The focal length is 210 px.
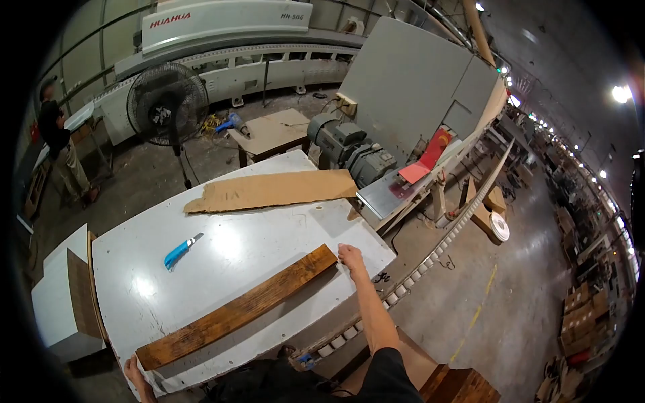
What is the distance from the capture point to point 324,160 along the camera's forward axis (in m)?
1.656

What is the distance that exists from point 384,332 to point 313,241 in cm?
43.5

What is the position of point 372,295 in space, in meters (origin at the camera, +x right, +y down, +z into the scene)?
(0.103, 0.233, 0.479)

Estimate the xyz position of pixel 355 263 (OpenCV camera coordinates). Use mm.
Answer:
(68, 171, 570)

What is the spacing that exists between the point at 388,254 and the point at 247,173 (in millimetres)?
688

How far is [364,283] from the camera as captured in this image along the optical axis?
52.5 centimetres

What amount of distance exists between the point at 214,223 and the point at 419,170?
909 mm

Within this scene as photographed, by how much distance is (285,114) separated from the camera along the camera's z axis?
1.487m

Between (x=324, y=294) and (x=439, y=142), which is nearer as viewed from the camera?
(x=324, y=294)

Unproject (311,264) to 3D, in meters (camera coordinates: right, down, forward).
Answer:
(-0.061, 0.192, 0.627)

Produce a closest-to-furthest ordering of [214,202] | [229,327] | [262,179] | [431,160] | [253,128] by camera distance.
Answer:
[229,327], [214,202], [262,179], [431,160], [253,128]

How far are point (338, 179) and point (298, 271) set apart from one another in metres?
0.493

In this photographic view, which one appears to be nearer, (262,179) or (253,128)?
(262,179)

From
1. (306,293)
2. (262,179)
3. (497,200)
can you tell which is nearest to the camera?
(306,293)

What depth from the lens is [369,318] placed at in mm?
441

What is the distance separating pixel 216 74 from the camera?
2056 mm

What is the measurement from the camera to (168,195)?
155.9cm

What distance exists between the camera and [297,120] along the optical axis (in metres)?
1.539

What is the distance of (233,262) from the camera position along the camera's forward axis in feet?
2.076

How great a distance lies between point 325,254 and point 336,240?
11.9 centimetres

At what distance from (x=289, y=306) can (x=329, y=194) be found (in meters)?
0.485

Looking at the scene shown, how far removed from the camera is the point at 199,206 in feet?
2.258

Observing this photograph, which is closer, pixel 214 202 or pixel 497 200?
pixel 214 202
